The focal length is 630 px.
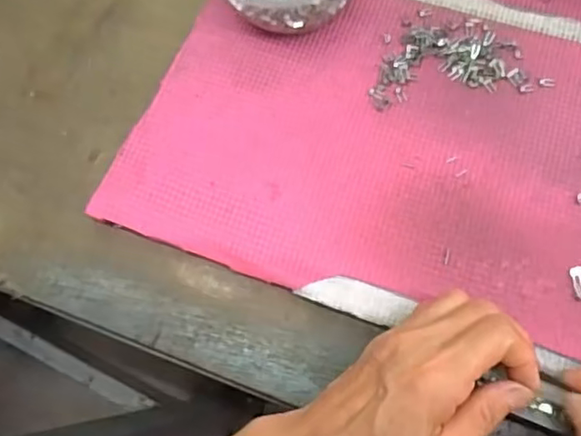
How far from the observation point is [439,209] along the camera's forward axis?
37.7 cm

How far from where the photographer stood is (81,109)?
0.439 m

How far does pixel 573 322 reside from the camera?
1.138 ft

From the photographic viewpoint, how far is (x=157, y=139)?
414 millimetres

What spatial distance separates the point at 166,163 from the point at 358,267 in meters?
0.139

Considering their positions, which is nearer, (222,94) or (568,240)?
(568,240)

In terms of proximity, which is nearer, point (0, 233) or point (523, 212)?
point (523, 212)

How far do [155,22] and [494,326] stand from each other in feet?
1.062

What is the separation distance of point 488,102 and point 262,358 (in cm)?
21.4

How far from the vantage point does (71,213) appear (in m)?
0.417

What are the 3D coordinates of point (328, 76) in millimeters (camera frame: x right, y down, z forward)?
(26, -95, 415)

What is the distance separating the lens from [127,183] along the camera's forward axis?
40.5 centimetres

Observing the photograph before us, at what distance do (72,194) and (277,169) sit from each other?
134 mm

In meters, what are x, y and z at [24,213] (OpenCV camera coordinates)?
(-0.165, -0.004, 0.418)

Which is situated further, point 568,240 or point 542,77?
point 542,77

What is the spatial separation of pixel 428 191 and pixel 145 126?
0.188m

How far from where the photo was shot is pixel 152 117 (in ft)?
1.384

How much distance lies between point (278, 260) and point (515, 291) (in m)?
0.141

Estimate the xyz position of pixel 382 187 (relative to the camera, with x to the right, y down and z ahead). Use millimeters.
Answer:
(57, -19, 386)

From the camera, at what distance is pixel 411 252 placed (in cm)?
37.1

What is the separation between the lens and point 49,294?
0.403 m
